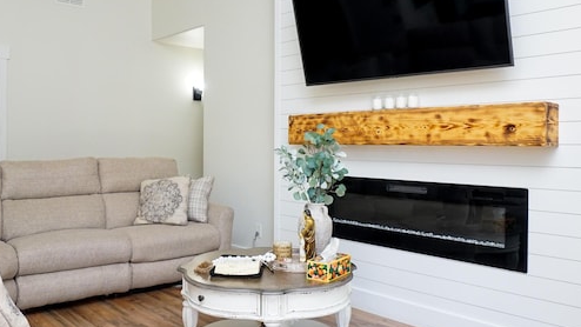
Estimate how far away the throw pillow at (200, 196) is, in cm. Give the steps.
Edges: (202, 176), (195, 222)
Real size ≈ 36.6 cm
Size in pixels = √((202 - 195)² + (222 - 176)²) = 47 px
Focal length ≈ 530 px
Distance from the camera = focal length · real size / size in pixels = 530 · 36.6 / 47 = 412.7 cm
